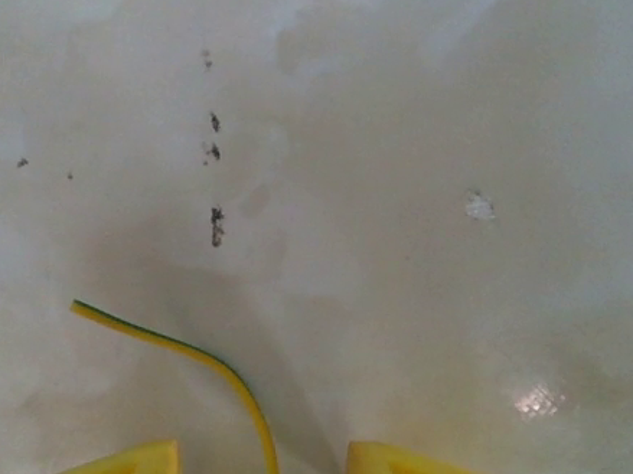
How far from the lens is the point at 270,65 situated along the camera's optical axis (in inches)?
3.34

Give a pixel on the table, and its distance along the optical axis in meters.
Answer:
[405, 120], 0.086 meters

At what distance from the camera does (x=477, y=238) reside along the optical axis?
88 mm

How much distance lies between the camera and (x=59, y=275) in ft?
0.296

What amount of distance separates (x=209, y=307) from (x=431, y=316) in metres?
0.035

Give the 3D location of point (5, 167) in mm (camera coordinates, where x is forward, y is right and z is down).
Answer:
(88, -51, -11)

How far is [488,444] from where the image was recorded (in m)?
0.093

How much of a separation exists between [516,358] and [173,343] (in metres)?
0.055

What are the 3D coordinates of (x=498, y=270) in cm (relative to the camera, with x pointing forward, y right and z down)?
(8.9, 2.7, 0.5)

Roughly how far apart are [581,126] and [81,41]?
75 mm

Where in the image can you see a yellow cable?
[189, 343]

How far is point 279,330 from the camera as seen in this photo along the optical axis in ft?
0.298

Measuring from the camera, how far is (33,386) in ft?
0.305

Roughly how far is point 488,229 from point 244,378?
4.5cm

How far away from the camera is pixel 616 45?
0.275 feet

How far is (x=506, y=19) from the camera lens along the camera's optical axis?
0.084 metres
